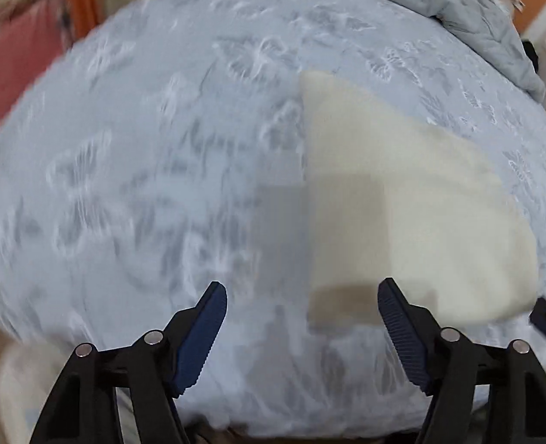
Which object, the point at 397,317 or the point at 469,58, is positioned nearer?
the point at 397,317

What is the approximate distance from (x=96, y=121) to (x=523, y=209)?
2.222ft

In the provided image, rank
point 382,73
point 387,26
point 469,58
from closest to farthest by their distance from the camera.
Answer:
point 382,73 < point 387,26 < point 469,58

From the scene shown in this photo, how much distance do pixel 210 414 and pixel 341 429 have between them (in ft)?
0.384

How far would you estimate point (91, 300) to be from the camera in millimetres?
178

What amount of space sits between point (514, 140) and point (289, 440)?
74.2 centimetres

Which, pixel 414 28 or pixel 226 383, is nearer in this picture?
pixel 226 383

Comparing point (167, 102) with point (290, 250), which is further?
point (167, 102)

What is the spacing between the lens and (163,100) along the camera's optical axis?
0.868ft

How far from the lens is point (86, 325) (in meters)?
0.169

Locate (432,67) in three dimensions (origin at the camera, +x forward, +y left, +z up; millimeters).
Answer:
(446, -352, 350)

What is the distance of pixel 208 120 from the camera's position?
0.263 meters

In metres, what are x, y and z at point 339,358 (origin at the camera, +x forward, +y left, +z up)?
(0.198, -0.053, -0.116)

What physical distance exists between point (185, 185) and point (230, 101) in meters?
0.119

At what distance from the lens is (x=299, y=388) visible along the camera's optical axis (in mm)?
185

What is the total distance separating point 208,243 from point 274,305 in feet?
0.242

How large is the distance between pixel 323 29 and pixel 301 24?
1.74 inches

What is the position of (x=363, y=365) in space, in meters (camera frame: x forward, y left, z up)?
(0.198, -0.075, -0.126)

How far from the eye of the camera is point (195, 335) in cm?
8.1

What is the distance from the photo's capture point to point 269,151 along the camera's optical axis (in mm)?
263

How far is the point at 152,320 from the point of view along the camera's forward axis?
0.606ft

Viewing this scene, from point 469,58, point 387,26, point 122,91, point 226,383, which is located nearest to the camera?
point 226,383

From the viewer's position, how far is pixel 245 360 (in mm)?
188
